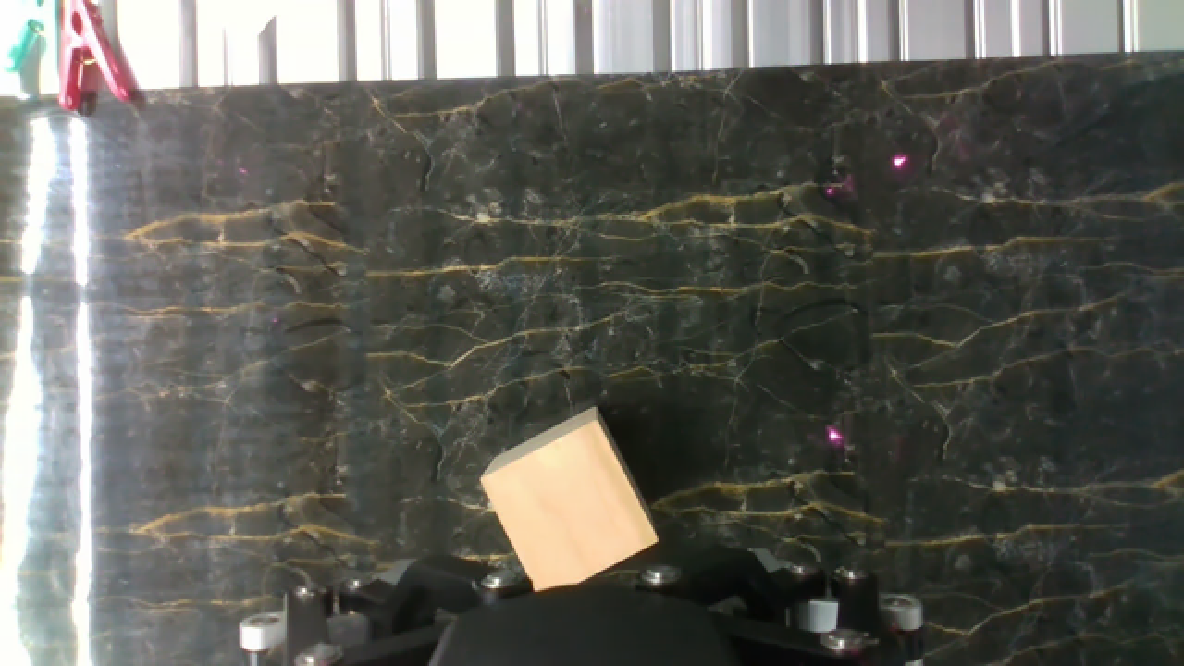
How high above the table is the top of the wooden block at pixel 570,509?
Its top is 2.5 inches up.

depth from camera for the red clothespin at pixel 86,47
16.5 inches.

